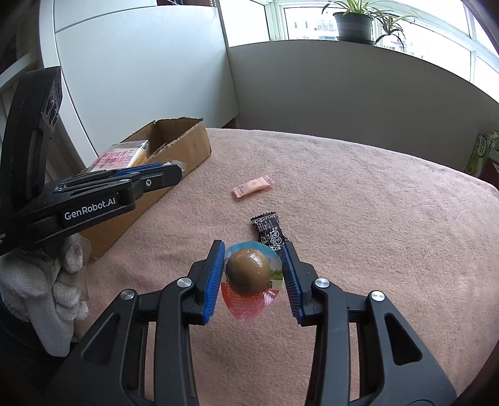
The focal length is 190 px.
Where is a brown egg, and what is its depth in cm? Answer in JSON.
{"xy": [248, 268], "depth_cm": 9.7}
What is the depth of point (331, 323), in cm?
5.2
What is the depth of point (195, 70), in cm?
52.0
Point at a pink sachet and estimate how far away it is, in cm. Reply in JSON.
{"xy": [259, 184], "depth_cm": 23.6}
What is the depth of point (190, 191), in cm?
25.4
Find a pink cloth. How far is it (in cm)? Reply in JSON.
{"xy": [408, 227], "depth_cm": 15.6}
